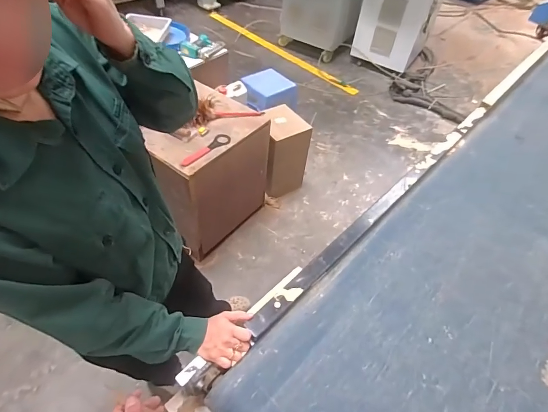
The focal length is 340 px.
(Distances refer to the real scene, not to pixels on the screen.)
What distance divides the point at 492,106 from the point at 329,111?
4.888ft

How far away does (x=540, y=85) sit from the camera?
5.098 feet

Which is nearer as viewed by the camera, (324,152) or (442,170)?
(442,170)

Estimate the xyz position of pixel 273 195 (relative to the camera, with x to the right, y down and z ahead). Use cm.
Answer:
(-0.5, -5.9, 202.3)

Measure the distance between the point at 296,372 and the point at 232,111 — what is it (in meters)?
1.292

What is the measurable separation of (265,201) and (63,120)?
1553mm

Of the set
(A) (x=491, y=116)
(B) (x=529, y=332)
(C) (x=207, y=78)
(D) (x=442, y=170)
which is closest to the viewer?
(B) (x=529, y=332)

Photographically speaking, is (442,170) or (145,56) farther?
(442,170)

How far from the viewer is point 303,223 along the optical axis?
1.934 meters

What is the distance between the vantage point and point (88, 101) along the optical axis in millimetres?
513

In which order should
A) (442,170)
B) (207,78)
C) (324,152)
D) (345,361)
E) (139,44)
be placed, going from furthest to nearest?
(324,152), (207,78), (442,170), (345,361), (139,44)

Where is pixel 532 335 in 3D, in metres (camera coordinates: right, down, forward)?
(0.569, 0.285, 0.710)

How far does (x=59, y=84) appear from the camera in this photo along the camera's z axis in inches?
18.20

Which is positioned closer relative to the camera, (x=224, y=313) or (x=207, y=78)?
(x=224, y=313)

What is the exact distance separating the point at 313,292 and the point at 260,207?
1.263 metres

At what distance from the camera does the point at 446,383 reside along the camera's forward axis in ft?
2.053

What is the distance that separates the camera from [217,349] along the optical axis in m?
0.612

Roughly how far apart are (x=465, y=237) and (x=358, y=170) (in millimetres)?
1455

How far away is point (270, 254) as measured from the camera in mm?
1799

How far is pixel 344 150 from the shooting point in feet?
7.786

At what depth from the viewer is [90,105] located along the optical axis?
20.25 inches

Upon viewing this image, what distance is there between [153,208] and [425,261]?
64.3 cm

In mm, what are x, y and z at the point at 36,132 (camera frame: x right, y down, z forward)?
(-286, -88, 417)
